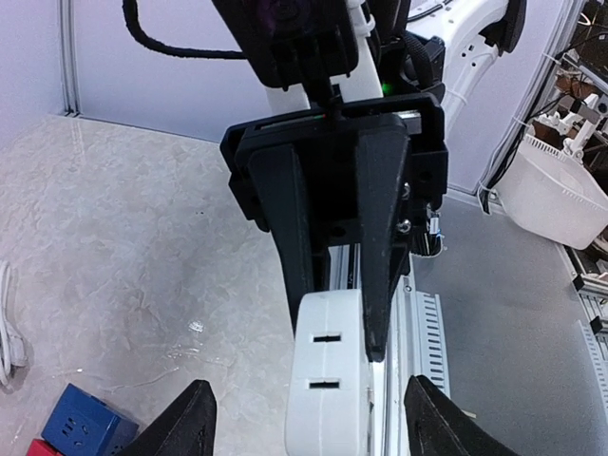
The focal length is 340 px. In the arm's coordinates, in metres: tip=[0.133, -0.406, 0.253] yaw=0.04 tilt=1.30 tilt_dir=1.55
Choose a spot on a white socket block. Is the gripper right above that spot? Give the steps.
White socket block: at (328, 399)
Spot straight below the gripper: (309, 394)
Gap right in the picture ≈ -0.001 m
Gap up in the picture ≈ -0.012 m
Picture right, in the arm's axes = (cos(yaw), sin(yaw)) = (cos(0.04), sin(0.04)) = (0.999, 0.040)
Picture up, in the arm's axes = (-sin(yaw), cos(yaw)) = (-0.040, 0.999)
Move = gap right * picture right + gap up * picture up = -0.001 * (0.999, 0.040) + (-0.012) * (-0.040, 0.999) = (-0.001, -0.012) m
New position = tip + move = (0.133, -0.406) + (-0.001, -0.012) = (0.132, -0.418) m
Distance to move = sqrt((-0.001)^2 + (-0.012)^2) = 0.012 m
Lined up (within 0.02 m)? 0.012 < 0.02, so yes
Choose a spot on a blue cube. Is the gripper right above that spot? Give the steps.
Blue cube: at (90, 427)
Spot straight below the gripper: (309, 394)
Gap right in the picture ≈ -0.139 m
Gap up in the picture ≈ 0.007 m, after correcting for the viewing angle (in raw pixels, the point is below the landing spot)
Picture right, in the arm's axes = (cos(yaw), sin(yaw)) = (cos(0.04), sin(0.04)) = (0.999, 0.040)
Picture up, in the arm's axes = (-sin(yaw), cos(yaw)) = (-0.040, 0.999)
Move = gap right * picture right + gap up * picture up = -0.139 * (0.999, 0.040) + 0.007 * (-0.040, 0.999) = (-0.139, 0.001) m
New position = tip + move = (0.133, -0.406) + (-0.139, 0.001) = (-0.006, -0.405) m
Distance to move = sqrt((-0.139)^2 + 0.001^2) = 0.139 m
Lined up (within 0.02 m)? 0.139 >= 0.02, so no
